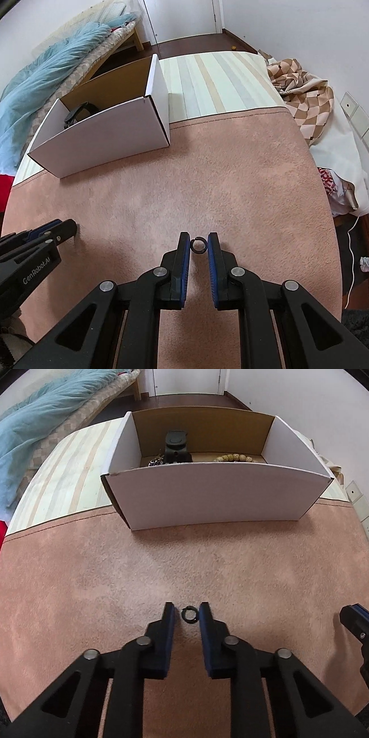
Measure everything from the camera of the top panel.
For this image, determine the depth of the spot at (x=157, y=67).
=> Estimated at 17.8 centimetres.
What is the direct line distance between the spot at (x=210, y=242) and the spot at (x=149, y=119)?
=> It's about 12.0 centimetres.
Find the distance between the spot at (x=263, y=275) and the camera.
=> Roughly 11.5 centimetres.
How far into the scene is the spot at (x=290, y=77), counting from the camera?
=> Its depth is about 50.3 centimetres.
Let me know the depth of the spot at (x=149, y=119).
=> I'd estimate 15.5 centimetres.
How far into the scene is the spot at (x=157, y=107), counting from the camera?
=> I'd say 14.9 centimetres.
